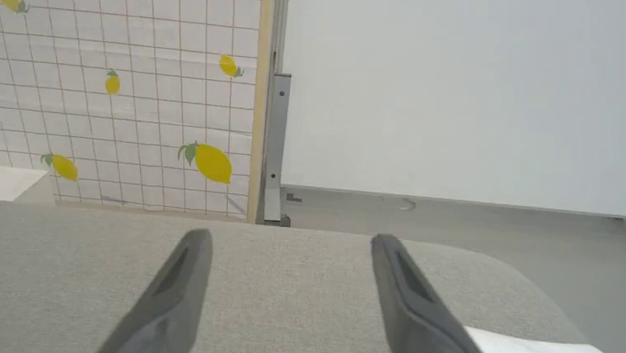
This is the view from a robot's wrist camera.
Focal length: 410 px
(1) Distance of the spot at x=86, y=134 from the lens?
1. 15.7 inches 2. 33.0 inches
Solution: 2
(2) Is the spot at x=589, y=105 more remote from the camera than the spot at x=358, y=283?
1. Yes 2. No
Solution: 1
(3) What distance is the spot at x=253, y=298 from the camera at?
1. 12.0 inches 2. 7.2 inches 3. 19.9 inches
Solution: 1
